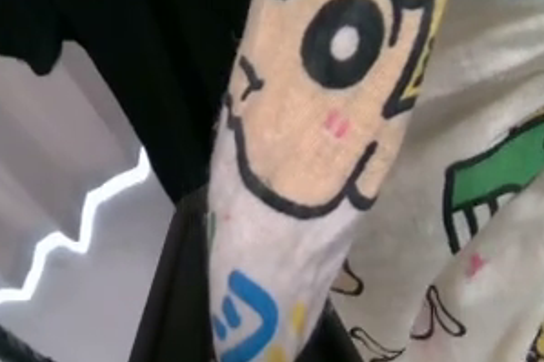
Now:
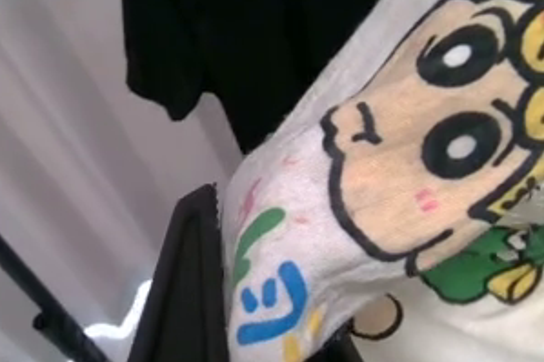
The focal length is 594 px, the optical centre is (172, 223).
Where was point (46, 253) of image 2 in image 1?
out of view
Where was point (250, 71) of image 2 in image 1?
[104, 11]
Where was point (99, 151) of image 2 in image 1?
out of view
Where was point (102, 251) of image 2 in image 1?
out of view
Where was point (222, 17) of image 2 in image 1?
out of view
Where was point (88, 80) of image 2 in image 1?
out of view
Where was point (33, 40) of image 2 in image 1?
out of view
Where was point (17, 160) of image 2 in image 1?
out of view
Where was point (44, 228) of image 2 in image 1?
out of view
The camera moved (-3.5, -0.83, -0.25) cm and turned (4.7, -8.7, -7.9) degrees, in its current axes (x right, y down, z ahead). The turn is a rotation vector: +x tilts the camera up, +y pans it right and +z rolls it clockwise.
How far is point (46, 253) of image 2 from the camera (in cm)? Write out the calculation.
Match in image 1: out of view, so can't triangulate
Depth by eye ~ 122.6 cm
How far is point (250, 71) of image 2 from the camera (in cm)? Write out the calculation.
Match in image 1: (104, 11)
Lens distortion: small
Without the rotation = (104, 11) rotated by (-4.7, 8.7, 7.9) degrees = (220, 64)
Shift in x = 220 - 250 = -30 px
Pixels from centre = 220 - 172 = 48 px
Depth = (focal length * move right - pixels from centre * move ahead) / shift = (594 * (-3.5) - 48 * (-0.25)) / (-30) = (-2079 - (-12)) / (-30) = -2067 / (-30) = 68.9 cm
